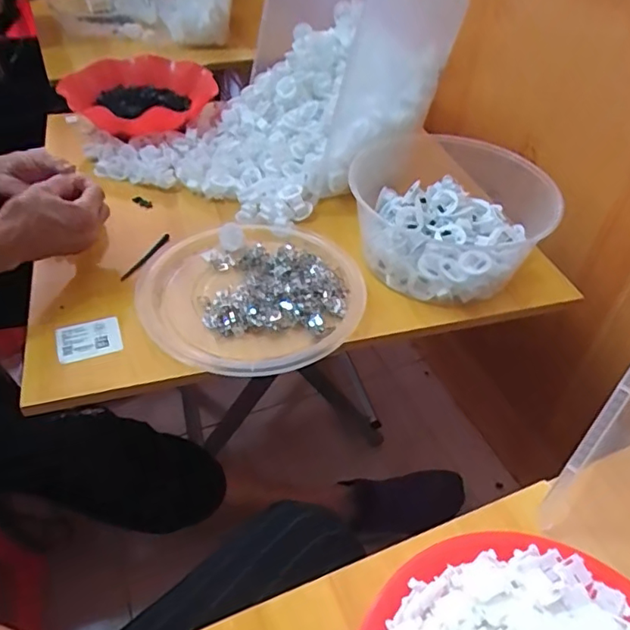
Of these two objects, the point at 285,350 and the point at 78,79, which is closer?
the point at 285,350

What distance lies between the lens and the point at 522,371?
3.712 feet

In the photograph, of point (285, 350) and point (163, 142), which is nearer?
point (285, 350)

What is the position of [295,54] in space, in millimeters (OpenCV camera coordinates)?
(-30, -403, 841)

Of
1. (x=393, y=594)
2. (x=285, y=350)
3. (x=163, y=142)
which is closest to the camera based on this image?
(x=393, y=594)

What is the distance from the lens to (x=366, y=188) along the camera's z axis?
2.296 feet

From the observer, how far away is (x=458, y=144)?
2.170 ft

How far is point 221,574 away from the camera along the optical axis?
423 mm

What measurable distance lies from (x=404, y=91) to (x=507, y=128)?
23.3 cm

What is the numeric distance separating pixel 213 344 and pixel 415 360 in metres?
0.730

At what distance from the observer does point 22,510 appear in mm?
691

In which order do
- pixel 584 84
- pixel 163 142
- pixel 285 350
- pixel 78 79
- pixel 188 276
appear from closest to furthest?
pixel 285 350
pixel 188 276
pixel 584 84
pixel 163 142
pixel 78 79

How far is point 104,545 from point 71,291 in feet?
1.405

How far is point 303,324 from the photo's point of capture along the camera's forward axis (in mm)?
568

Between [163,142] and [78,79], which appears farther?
[78,79]

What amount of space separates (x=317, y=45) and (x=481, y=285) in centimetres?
50.1

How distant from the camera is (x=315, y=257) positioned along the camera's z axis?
64.6cm

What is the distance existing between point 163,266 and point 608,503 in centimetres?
50.1

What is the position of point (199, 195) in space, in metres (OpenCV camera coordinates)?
(-0.159, -0.164, 0.746)

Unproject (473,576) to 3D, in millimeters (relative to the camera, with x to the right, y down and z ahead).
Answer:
(107, 177, 367)

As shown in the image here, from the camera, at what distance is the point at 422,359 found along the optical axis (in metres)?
1.190

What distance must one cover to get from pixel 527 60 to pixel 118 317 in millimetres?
694

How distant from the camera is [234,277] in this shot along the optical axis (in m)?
0.617
